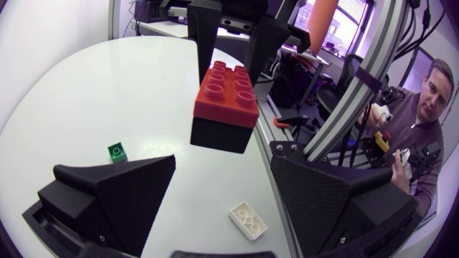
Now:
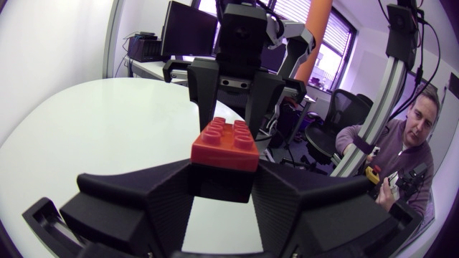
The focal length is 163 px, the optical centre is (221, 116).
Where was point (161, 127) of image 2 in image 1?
[163, 75]
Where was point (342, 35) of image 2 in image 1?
[359, 4]
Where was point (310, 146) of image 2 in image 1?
[321, 108]
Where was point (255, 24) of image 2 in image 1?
moved
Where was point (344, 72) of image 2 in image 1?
[360, 41]
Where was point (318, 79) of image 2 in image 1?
[332, 45]
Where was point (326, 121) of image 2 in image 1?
[339, 85]
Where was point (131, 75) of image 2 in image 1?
[139, 37]
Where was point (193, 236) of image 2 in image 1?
[181, 177]
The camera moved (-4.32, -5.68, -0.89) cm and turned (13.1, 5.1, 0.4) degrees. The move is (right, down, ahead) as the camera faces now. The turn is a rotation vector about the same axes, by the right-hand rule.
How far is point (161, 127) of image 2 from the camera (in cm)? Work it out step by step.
Match in image 1: (163, 75)
Lens distortion: too large to triangulate
Depth by eye ≈ 52.6 cm
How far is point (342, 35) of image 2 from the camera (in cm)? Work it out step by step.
Match in image 1: (359, 4)
Lens distortion: too large to triangulate
Depth by eye ≈ 267.3 cm
